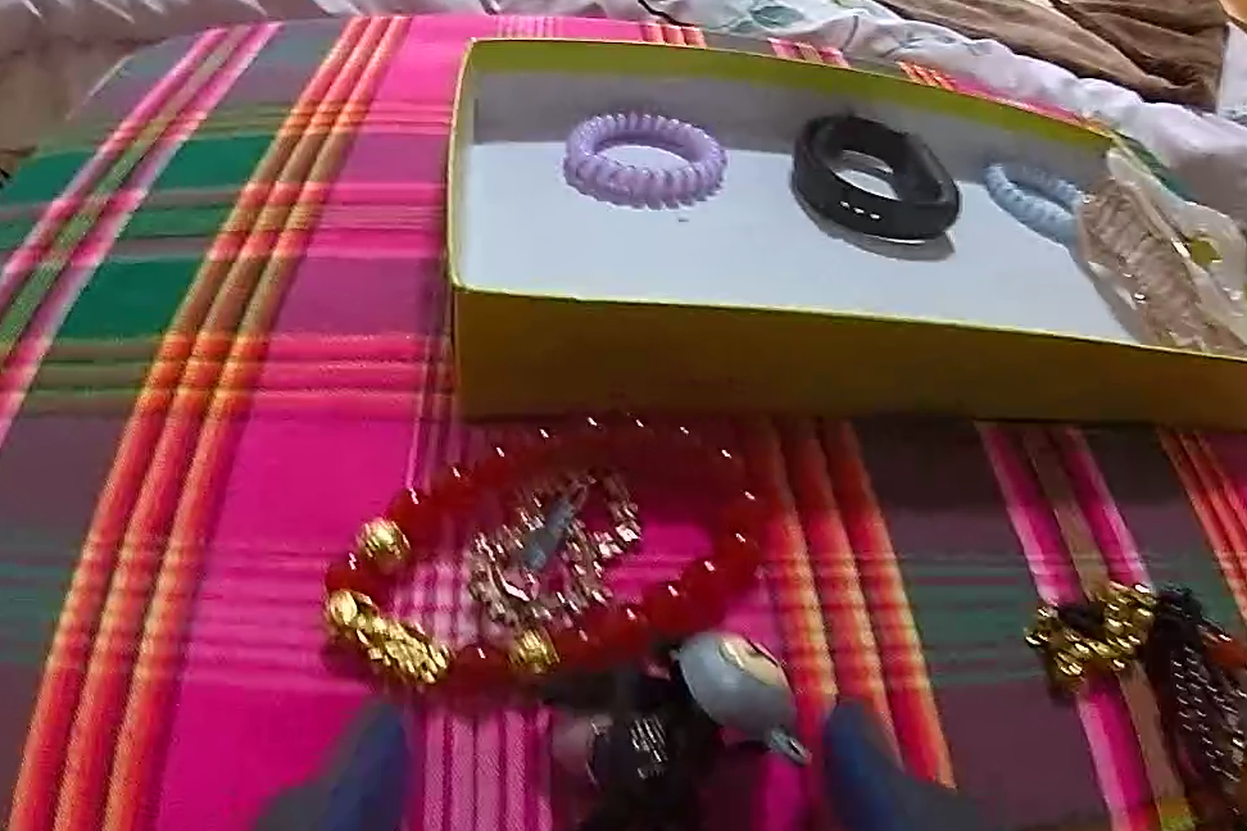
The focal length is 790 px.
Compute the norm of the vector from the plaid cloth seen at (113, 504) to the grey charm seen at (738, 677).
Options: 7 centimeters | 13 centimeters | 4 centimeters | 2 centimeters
13 centimeters
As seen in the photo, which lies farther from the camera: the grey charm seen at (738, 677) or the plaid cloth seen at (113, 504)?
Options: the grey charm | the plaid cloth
the plaid cloth
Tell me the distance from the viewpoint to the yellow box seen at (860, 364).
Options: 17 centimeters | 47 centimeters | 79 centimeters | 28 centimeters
17 centimeters
